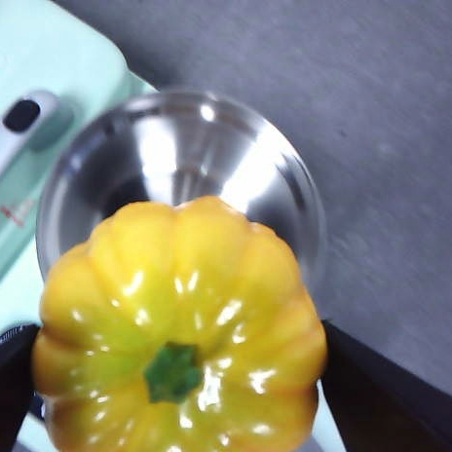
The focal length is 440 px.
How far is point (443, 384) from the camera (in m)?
0.372
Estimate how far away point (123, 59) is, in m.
0.313
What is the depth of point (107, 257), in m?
0.098
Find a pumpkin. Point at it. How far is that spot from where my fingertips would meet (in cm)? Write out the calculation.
Where the fingertips would meet: pixel (180, 337), depth ~ 12.3 cm
Pumpkin: pixel (179, 376), depth ~ 8.9 cm
Ahead = object depth - fingertip depth = 8.9 - 12.3 = -3.4 cm
Right of the fingertips ~ 0.0 cm
Down from the fingertips ~ 0.0 cm
Straight-line distance = sqrt(ahead**2 + right**2 + down**2) = sqrt((-3.4)**2 + 0.0**2 + 0.0**2) = 3.4 cm
